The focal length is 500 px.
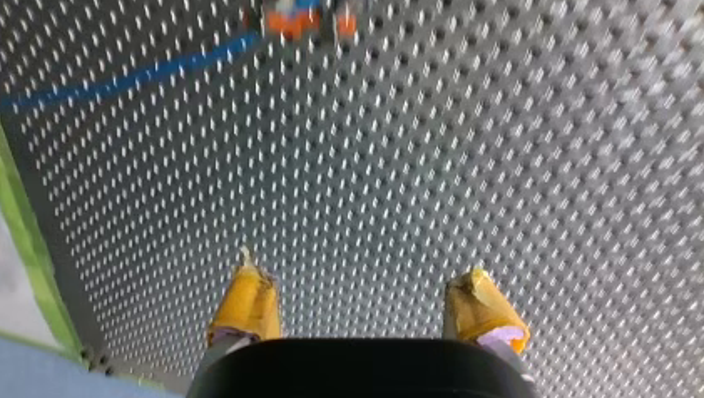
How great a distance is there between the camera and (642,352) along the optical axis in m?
0.454

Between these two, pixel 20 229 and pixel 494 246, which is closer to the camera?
pixel 494 246

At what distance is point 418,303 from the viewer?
485mm

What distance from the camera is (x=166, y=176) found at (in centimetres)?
45.9

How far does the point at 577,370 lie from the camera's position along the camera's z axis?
1.606ft

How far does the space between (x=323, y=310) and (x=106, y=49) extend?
31.2 cm

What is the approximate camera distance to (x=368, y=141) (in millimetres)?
383

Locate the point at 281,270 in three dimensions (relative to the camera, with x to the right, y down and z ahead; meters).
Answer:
(-0.070, 0.071, 0.502)

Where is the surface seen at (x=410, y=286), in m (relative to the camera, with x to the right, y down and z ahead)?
(0.055, 0.083, 0.474)

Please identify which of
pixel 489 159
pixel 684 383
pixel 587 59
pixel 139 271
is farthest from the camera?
pixel 139 271

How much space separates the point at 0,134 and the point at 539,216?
48.7 cm

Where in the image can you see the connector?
(301, 19)

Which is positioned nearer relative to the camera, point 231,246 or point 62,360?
point 231,246

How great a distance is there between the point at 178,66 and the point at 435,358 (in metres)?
0.356

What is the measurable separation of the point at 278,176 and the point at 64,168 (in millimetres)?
219

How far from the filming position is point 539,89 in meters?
0.328

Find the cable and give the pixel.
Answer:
(124,77)

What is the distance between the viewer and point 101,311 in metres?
0.635

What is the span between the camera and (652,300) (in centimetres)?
41.4
